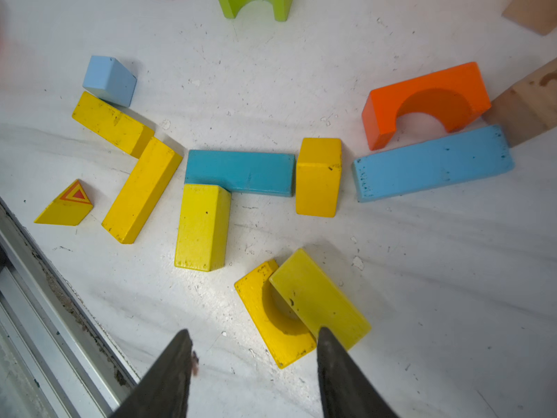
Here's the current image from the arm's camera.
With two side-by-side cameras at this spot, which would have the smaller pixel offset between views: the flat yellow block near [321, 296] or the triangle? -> the triangle
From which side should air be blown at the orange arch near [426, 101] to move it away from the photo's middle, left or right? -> left
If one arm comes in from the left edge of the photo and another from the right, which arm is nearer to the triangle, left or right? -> left
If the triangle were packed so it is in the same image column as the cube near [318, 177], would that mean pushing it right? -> yes
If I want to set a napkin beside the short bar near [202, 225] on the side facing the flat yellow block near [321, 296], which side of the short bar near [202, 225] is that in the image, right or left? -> right
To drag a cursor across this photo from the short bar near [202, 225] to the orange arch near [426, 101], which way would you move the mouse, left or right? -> right
